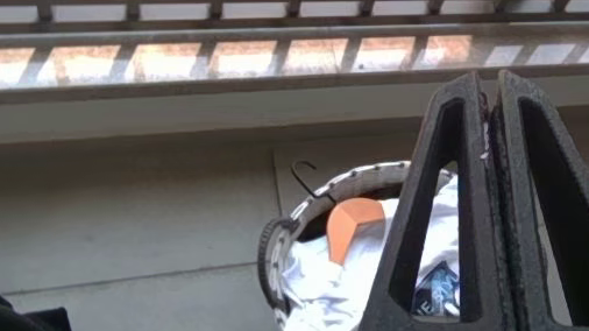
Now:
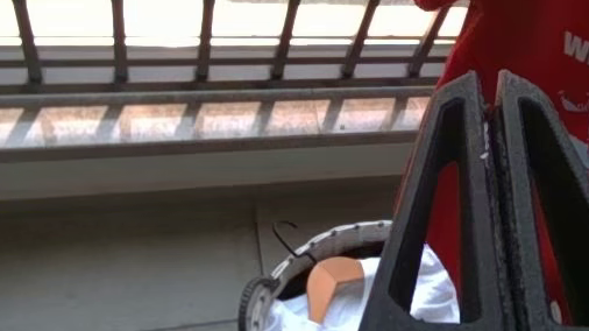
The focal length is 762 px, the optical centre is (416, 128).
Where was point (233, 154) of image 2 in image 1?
[249, 94]
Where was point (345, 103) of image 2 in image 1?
[363, 41]
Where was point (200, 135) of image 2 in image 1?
[216, 75]
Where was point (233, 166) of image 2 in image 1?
[250, 106]
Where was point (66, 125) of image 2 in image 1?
[79, 64]
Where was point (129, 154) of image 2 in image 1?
[144, 94]
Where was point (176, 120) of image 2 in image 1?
[191, 60]
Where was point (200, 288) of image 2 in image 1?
[219, 230]
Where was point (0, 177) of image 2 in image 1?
[14, 120]
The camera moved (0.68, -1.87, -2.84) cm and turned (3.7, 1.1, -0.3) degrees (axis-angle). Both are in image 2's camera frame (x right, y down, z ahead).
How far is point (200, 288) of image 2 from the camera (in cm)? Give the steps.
Same point in image 1: (219, 230)
Lens distortion: small
Corrected for the turn = (219, 230) rotated by (-3.7, -1.1, 0.3) degrees = (200, 280)
Parallax in y = 280 − 288 = -8 px, too small to triangulate
Depth by eye ≈ 139.0 cm
